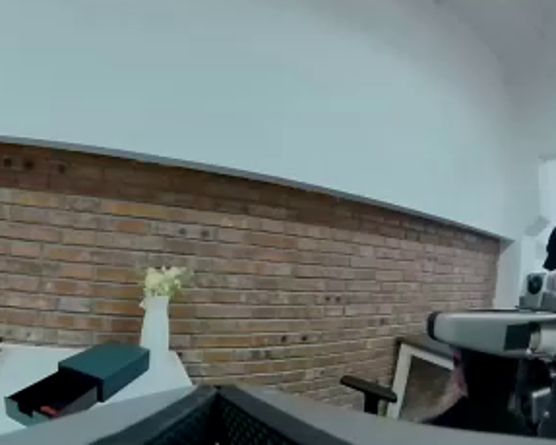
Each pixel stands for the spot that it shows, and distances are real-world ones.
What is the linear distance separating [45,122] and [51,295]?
574 mm

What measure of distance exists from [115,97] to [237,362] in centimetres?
108.4

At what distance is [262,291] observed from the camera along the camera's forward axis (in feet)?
3.85

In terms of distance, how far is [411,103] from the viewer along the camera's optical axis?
4.924 ft

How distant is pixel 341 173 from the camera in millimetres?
1218

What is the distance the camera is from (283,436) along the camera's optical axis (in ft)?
0.22

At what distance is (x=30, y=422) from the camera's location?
0.36 metres

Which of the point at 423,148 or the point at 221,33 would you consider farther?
the point at 423,148

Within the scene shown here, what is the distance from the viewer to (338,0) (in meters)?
1.31

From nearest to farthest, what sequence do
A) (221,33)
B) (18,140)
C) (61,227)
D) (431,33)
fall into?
(18,140), (61,227), (221,33), (431,33)

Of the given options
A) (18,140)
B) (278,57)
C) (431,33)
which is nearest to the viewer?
(18,140)

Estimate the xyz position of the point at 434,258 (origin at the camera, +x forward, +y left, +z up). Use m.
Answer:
(1.782, -0.981, -0.208)

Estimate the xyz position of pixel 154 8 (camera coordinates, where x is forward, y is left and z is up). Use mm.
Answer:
(865, 402, 784)

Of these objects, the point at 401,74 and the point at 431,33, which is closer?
the point at 401,74

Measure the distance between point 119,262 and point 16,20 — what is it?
3.056 feet

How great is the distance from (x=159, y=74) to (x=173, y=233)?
1.828 feet

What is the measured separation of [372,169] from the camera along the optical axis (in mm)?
1312

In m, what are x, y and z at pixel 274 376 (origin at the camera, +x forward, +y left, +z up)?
(1.184, -0.004, -0.668)

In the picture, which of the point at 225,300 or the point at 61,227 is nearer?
the point at 61,227

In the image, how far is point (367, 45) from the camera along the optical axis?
1.37 meters

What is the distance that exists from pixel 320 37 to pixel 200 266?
1.12 metres

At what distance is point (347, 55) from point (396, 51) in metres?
0.40

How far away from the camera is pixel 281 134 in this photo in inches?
42.73
